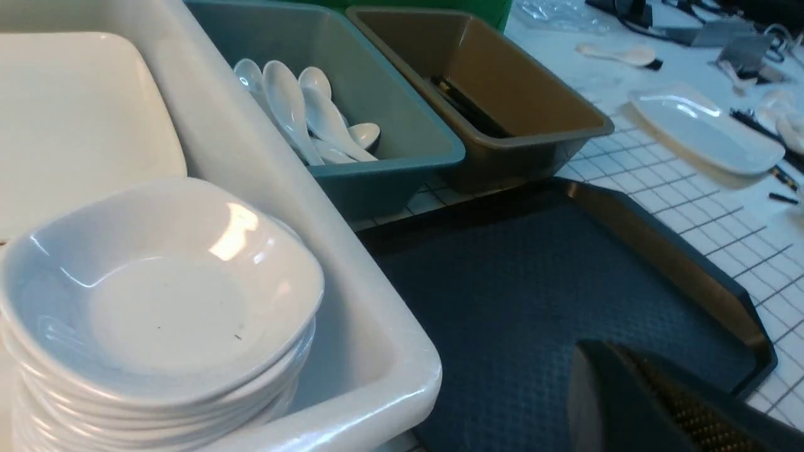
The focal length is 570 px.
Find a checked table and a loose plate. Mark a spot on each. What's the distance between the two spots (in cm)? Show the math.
Checked table: at (666, 194), depth ≈ 76.8 cm
Loose plate: at (703, 128), depth ≈ 93.8 cm
Gap across the image ≈ 18.4 cm
Depth gap = 93.8 - 76.8 = 17.0 cm
Distance = sqrt(gap across the image^2 + depth gap^2) = sqrt(18.4^2 + 17.0^2) = 25.1 cm
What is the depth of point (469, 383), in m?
0.433
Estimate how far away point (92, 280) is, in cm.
27.2
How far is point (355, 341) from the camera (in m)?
0.283
